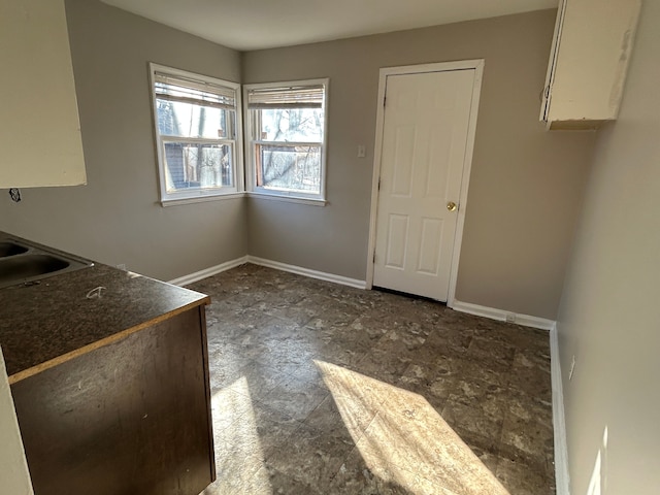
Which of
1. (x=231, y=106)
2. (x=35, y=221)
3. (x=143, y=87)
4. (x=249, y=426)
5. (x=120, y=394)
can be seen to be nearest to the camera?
(x=120, y=394)

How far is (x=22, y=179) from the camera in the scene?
59cm

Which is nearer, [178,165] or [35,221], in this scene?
[35,221]

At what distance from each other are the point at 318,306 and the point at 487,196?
5.79 ft

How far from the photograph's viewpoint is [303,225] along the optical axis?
13.4 ft

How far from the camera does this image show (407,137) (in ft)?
10.9

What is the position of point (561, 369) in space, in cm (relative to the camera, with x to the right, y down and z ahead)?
(144, 76, 227)

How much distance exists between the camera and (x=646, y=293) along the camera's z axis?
0.97 metres

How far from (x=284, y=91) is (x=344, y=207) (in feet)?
4.62

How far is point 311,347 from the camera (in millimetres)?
2703

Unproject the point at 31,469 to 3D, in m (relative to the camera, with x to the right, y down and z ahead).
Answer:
(-0.80, 0.59, 0.98)

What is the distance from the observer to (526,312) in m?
3.11

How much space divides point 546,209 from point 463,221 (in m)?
0.63

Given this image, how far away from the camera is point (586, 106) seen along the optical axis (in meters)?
1.89

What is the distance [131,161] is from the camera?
315 cm

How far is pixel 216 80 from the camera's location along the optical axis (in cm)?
377

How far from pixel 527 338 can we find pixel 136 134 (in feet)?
12.0

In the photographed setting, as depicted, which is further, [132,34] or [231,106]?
[231,106]

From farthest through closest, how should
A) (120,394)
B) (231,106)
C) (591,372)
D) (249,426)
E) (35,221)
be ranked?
1. (231,106)
2. (35,221)
3. (249,426)
4. (591,372)
5. (120,394)

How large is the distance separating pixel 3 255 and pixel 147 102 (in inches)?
72.1

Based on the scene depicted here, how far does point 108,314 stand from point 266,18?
270 centimetres

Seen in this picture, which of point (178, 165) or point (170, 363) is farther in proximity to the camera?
point (178, 165)

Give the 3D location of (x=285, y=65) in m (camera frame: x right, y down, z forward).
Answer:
(-0.47, -1.89, 3.80)
